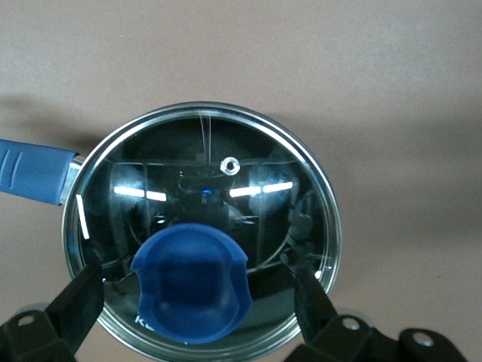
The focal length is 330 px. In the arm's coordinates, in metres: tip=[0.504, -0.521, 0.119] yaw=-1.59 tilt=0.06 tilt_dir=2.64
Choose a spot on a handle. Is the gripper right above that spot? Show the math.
Handle: at (30, 171)
Going straight down, the gripper lands at: (199, 286)
Offset right in the picture ≈ -0.108 m
Offset up in the picture ≈ 0.053 m
Picture right, in the arm's axes = (cos(yaw), sin(yaw)) = (cos(-1.59), sin(-1.59)) = (-0.019, -1.000)
Picture up, in the arm's axes = (-sin(yaw), cos(yaw)) = (1.000, -0.019)
Move = offset right · picture right + offset up · picture up = -0.108 · (-0.019, -1.000) + 0.053 · (1.000, -0.019) = (0.055, 0.107) m
Goal = tip + move = (0.504, -0.521) + (0.055, 0.107) = (0.559, -0.414) m
Length of the move = √(0.055² + 0.107²) = 0.120 m
Lined up (within 0.02 m)? 0.120 ≥ 0.02, so no
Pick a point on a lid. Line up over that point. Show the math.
Lid: at (216, 165)
Going straight down, the gripper lands at: (199, 286)
Offset right in the picture ≈ 0.007 m
Offset up in the picture ≈ 0.054 m
Picture right, in the arm's axes = (cos(yaw), sin(yaw)) = (cos(-1.59), sin(-1.59)) = (-0.019, -1.000)
Picture up, in the arm's axes = (-sin(yaw), cos(yaw)) = (1.000, -0.019)
Move = offset right · picture right + offset up · picture up = 0.007 · (-0.019, -1.000) + 0.054 · (1.000, -0.019) = (0.054, -0.008) m
Goal = tip + move = (0.504, -0.521) + (0.054, -0.008) = (0.558, -0.529) m
Length of the move = √(0.054² + (-0.008)²) = 0.055 m
Lined up before moving (within 0.02 m)? 0.055 ≥ 0.02, so no
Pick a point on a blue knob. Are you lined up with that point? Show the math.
Blue knob: at (190, 265)
Going straight down, the gripper lands at: (199, 286)
Offset right in the picture ≈ -0.005 m
Offset up in the picture ≈ 0.012 m
Picture right, in the arm's axes = (cos(yaw), sin(yaw)) = (cos(-1.59), sin(-1.59)) = (-0.019, -1.000)
Picture up, in the arm's axes = (-sin(yaw), cos(yaw)) = (1.000, -0.019)
Move = offset right · picture right + offset up · picture up = -0.005 · (-0.019, -1.000) + 0.012 · (1.000, -0.019) = (0.012, 0.005) m
Goal = tip + move = (0.504, -0.521) + (0.012, 0.005) = (0.516, -0.516) m
Length of the move = √(0.012² + 0.005²) = 0.013 m
Lined up (within 0.02 m)? 0.013 < 0.02, so yes
